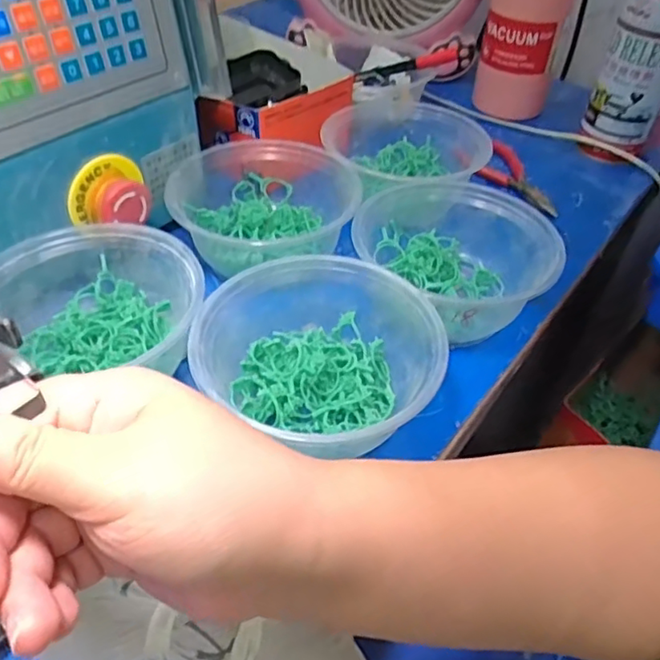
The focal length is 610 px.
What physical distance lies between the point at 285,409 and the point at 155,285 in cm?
13.3

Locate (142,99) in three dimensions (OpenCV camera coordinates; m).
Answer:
(-0.124, -0.151, 0.406)

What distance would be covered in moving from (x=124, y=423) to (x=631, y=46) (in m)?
0.539

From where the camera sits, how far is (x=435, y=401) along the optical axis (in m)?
0.378

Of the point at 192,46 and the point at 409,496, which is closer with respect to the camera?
the point at 409,496

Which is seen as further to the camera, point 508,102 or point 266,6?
point 266,6

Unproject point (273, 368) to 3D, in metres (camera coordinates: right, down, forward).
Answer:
(-0.033, 0.023, 0.356)

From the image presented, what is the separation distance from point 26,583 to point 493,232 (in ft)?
1.239

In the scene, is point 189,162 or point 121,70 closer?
point 121,70

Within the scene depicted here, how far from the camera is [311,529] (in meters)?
0.180

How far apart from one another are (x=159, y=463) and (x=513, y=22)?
584 mm

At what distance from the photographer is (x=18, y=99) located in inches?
13.50

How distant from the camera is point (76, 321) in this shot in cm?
37.1

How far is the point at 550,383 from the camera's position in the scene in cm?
96.2

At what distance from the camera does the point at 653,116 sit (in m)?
0.559

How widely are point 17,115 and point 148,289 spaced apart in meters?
0.124

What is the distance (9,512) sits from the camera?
0.578ft

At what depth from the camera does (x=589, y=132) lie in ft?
1.946

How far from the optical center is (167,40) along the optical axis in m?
0.401

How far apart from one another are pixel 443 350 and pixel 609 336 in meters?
0.628

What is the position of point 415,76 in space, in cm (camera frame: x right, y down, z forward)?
(8.9, -26.6, 64.4)

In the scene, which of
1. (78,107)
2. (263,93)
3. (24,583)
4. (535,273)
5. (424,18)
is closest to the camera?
(24,583)

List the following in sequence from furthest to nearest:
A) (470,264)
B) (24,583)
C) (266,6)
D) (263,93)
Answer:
(266,6)
(263,93)
(470,264)
(24,583)
